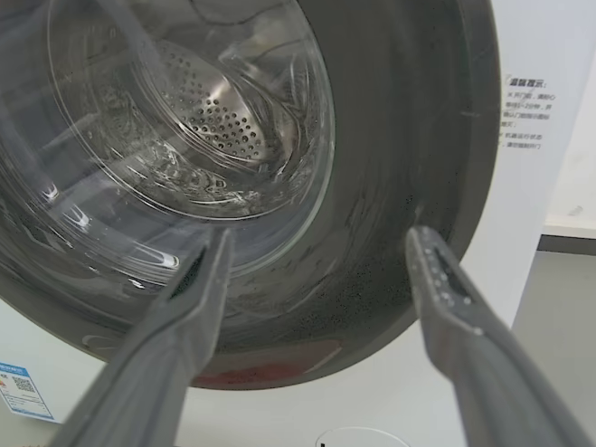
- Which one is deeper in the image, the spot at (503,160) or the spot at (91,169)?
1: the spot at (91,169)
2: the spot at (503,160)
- 1: the spot at (91,169)
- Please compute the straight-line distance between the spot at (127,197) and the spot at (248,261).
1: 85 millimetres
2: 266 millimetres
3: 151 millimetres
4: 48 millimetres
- 3: 151 millimetres
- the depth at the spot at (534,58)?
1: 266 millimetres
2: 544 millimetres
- 1: 266 millimetres
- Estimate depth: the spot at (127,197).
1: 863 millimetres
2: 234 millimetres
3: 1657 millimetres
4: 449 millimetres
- 4: 449 millimetres
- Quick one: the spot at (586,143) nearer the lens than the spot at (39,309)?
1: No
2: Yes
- 1: No
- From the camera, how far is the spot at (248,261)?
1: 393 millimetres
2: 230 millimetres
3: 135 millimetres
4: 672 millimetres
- 1: 393 millimetres
